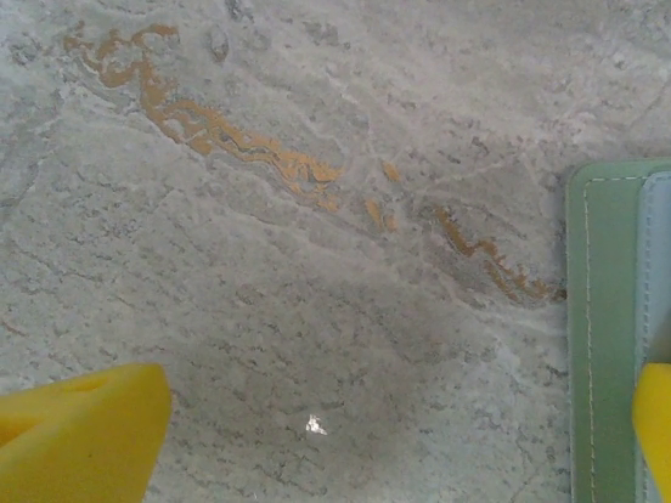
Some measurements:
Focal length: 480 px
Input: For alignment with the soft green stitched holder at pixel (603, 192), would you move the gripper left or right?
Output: right
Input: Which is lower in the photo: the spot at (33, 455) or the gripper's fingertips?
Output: The spot at (33, 455) is lower in the photo.
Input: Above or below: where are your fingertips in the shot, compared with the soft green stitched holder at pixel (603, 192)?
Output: The fingertips appear below the soft green stitched holder at pixel (603, 192) in the shot.
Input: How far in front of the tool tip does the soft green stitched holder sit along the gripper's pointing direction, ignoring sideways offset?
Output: About 0.7 in along the axis.
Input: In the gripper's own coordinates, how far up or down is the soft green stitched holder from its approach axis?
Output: That's 1.4 in up, gripper frame.
